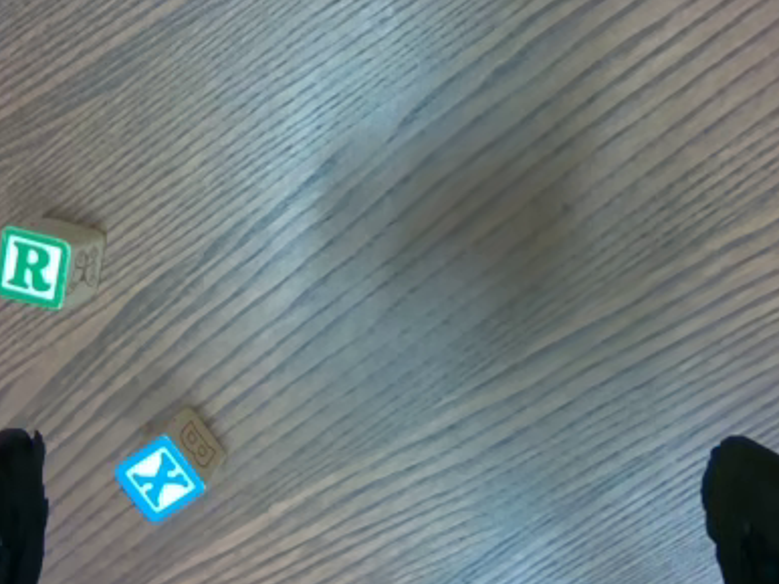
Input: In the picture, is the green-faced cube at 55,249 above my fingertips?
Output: yes
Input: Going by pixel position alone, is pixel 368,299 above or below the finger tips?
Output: above
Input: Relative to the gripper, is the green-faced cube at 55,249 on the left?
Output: yes
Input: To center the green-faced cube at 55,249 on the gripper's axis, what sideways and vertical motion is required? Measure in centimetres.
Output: left 13.9, down 4.8
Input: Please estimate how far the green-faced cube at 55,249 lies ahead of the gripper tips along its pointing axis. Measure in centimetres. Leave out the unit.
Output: 16.6
